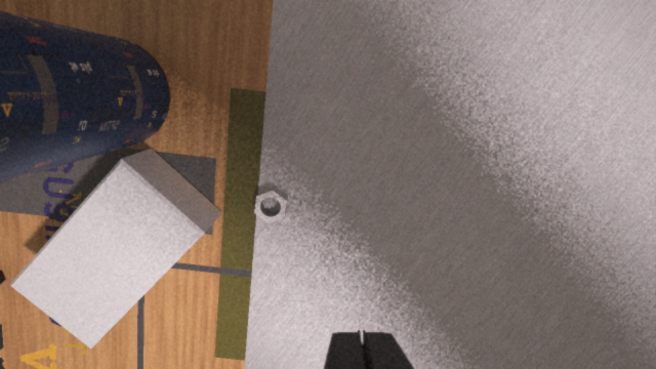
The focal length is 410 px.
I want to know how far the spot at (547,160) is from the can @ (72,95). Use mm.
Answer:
216
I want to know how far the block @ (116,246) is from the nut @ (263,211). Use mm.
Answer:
72
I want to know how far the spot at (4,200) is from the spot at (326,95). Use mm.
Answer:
185
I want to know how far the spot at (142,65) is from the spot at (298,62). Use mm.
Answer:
73
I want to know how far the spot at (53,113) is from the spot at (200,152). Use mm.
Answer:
98
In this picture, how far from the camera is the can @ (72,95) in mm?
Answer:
129
